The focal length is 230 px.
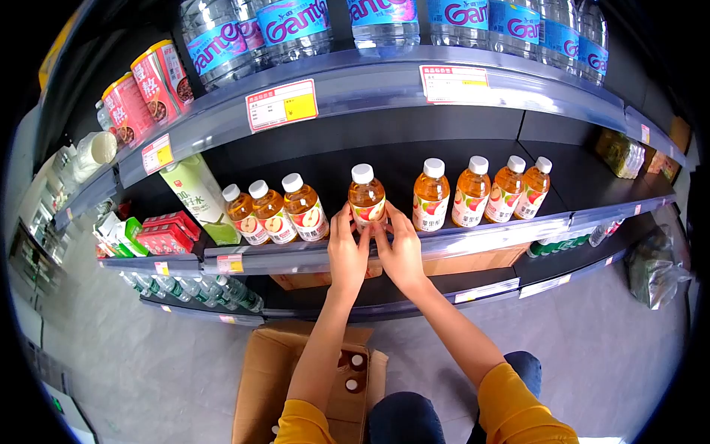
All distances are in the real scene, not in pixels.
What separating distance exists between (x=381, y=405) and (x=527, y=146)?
2.568 ft

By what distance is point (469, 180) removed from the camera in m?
0.34

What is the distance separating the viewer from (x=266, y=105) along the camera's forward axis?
195 millimetres

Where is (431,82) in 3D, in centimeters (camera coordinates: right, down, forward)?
(7.2, -13.0, 17.9)

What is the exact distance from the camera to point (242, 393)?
407 mm

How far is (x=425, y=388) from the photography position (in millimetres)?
600

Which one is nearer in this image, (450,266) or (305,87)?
(305,87)

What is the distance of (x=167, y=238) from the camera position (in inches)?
16.31

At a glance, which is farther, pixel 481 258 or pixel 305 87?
pixel 481 258

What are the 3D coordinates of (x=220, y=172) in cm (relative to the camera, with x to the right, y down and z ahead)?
(-44.0, -16.4, 64.9)

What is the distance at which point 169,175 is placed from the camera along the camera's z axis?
0.30m

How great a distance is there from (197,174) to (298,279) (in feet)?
1.47

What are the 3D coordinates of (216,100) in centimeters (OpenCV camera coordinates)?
(-16.3, -14.4, 20.8)

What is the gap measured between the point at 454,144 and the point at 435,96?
0.46 m

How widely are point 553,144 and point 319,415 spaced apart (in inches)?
32.66

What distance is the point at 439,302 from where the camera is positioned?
297mm

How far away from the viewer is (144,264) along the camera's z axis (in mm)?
649

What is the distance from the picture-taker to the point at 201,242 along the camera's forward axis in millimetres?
476

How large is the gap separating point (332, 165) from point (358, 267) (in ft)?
1.15

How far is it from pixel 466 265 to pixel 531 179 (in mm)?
380
